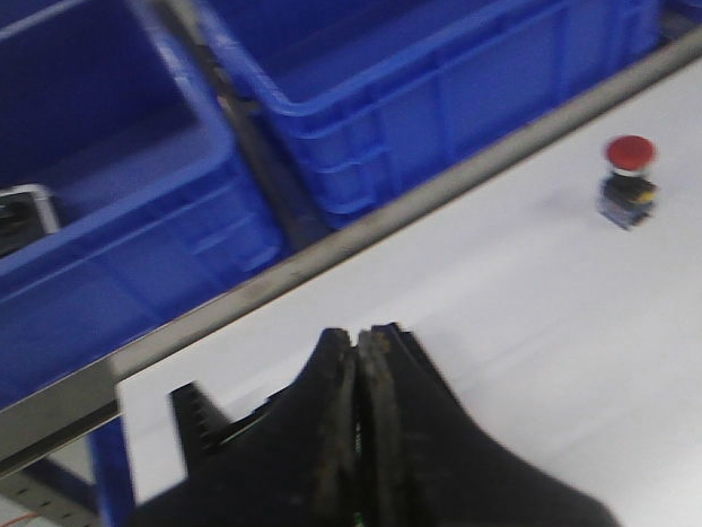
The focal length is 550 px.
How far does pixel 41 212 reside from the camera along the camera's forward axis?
1.916 feet

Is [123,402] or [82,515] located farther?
[82,515]

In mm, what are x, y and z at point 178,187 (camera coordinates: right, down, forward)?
(-128, -56, 412)

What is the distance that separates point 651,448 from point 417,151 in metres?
0.304

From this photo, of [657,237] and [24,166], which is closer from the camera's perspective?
[657,237]

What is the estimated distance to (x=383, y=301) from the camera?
0.521 meters

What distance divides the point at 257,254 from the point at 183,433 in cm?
19.3

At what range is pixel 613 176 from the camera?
46.8 cm

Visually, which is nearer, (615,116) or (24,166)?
(615,116)

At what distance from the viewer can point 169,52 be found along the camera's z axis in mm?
502

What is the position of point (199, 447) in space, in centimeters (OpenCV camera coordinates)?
(-9.7, 11.7, 36.2)

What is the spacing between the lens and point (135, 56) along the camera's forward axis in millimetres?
645

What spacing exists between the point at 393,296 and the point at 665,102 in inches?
14.32

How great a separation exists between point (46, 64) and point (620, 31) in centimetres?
60.5

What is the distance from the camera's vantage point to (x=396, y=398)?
0.088 m

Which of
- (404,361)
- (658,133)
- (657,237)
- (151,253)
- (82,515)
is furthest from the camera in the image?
(82,515)

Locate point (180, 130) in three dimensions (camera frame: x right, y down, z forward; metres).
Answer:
(-0.212, -0.166, 0.684)

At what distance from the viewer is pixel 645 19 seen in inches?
21.40

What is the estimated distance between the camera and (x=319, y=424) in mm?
80

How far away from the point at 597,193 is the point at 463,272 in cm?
15.4

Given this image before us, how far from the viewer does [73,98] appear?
0.649 meters

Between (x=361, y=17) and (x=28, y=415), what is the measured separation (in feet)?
1.965

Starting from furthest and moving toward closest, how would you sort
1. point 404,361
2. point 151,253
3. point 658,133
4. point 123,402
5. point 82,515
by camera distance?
point 82,515 → point 658,133 → point 123,402 → point 151,253 → point 404,361
